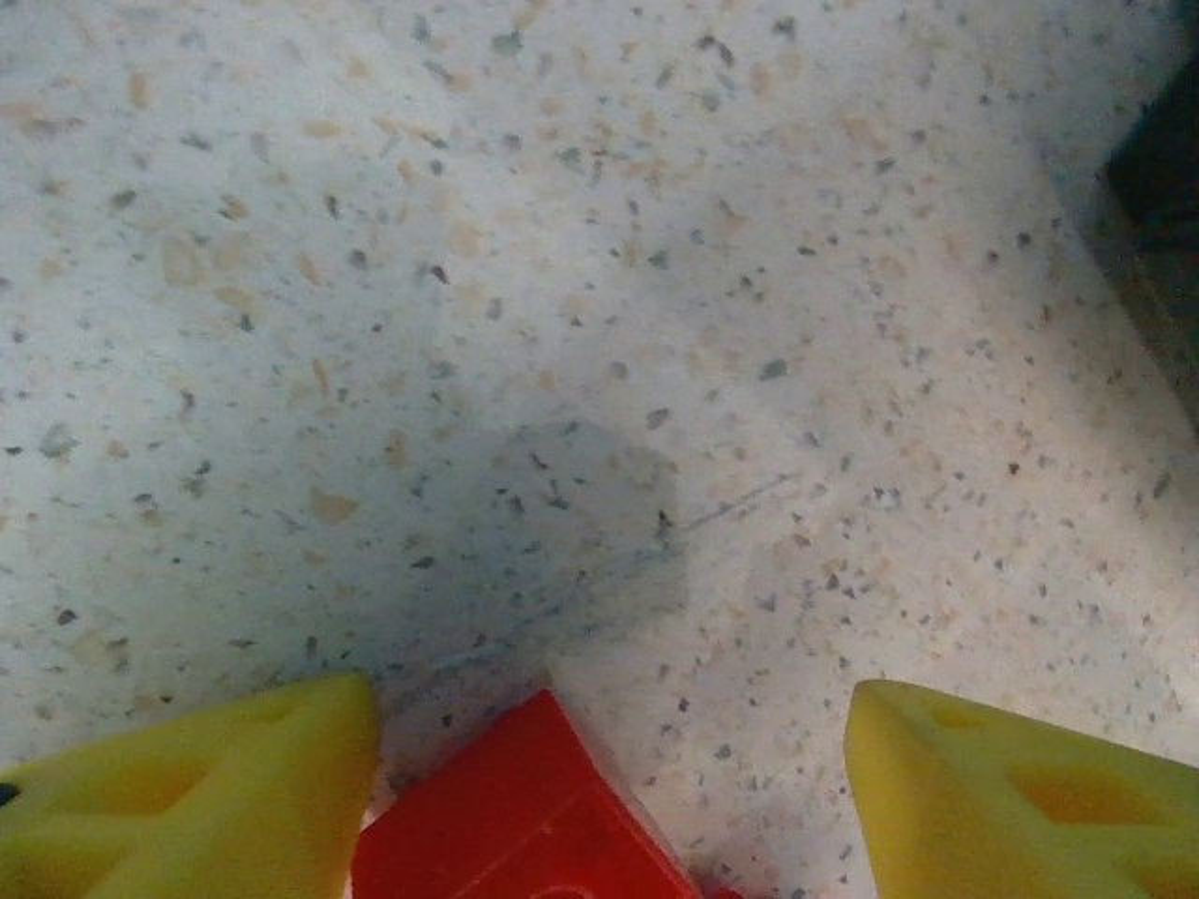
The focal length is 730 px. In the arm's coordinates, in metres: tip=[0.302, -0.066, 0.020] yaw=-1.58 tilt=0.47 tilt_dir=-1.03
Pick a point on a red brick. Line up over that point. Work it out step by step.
Red brick: pixel (504, 815)
Where the gripper would land: (577, 671)
Error right in the picture ≈ -0.015 m
Error up in the picture ≈ -0.008 m
Picture right, in the arm's axes = (cos(yaw), sin(yaw)) = (cos(-1.58), sin(-1.58)) = (-0.009, -1.000)
Picture up, in the arm's axes = (-sin(yaw), cos(yaw)) = (1.000, -0.009)
Move = error right × picture right + error up × picture up = -0.015 × (-0.009, -1.000) + (-0.008) × (1.000, -0.009) = (-0.008, 0.015) m
Target = tip + move = (0.302, -0.066) + (-0.008, 0.015) = (0.294, -0.051) m
Distance to move = √((-0.008)² + 0.015²) = 0.017 m
Lined up to begin with (within 0.02 m)? 0.017 < 0.02, so yes
